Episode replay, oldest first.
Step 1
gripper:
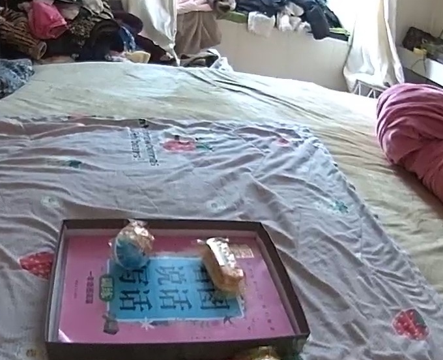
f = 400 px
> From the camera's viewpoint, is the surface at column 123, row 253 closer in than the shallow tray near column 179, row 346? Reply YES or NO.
NO.
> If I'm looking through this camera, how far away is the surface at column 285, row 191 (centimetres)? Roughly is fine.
79 centimetres.
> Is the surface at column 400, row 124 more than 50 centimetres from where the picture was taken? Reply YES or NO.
YES.
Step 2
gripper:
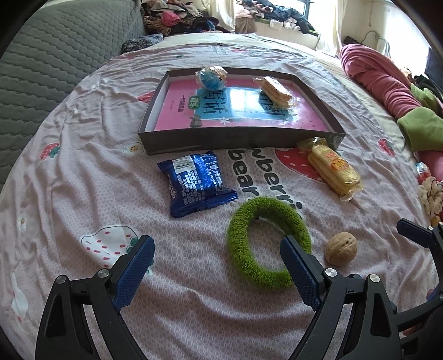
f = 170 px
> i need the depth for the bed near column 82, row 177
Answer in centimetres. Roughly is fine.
18 centimetres.
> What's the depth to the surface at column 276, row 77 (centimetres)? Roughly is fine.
33 centimetres.
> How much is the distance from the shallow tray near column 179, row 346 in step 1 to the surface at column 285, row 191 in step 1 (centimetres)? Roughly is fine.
45 centimetres.
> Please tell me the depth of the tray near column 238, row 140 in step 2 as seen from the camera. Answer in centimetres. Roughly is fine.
21 centimetres.
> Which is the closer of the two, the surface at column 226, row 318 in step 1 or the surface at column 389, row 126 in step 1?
The surface at column 226, row 318 in step 1.
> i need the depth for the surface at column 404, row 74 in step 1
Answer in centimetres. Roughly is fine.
285 centimetres.
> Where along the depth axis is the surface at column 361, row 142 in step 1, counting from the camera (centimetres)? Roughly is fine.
121 centimetres.
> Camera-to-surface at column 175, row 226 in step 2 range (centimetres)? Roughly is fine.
15 centimetres.
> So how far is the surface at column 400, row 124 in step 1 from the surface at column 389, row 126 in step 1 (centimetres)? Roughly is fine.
5 centimetres.
